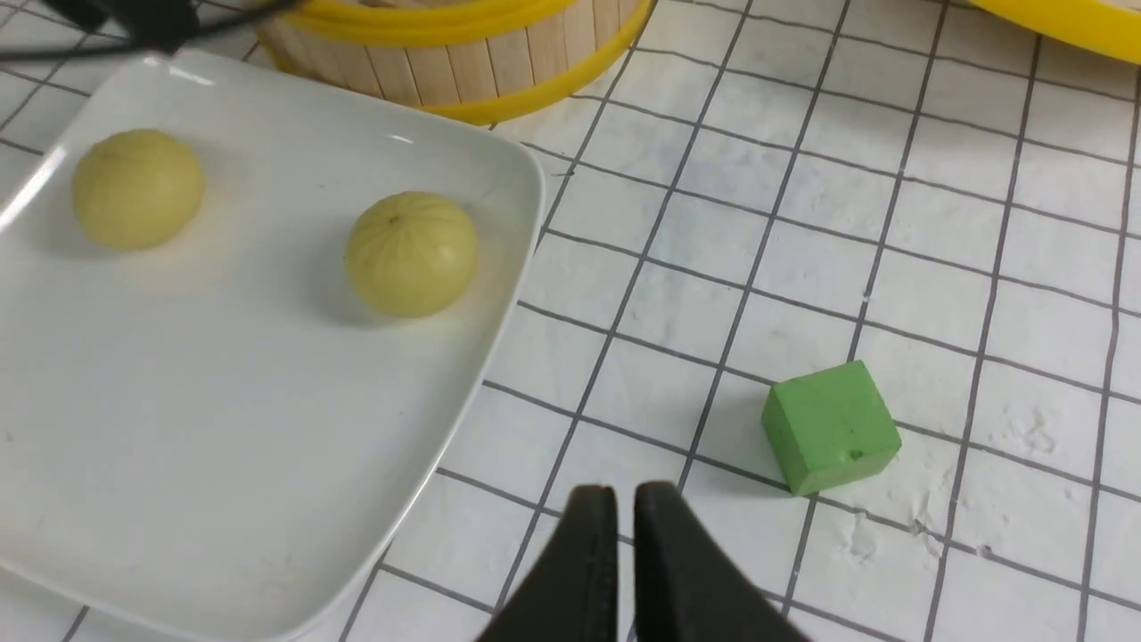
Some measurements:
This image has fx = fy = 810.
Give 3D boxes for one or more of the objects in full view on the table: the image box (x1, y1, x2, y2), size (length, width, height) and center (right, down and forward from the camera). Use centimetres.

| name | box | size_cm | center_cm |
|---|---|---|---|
| green cube | [762, 361, 901, 496] | [3.7, 3.6, 3.6] | [9.3, 4.3, 29.4] |

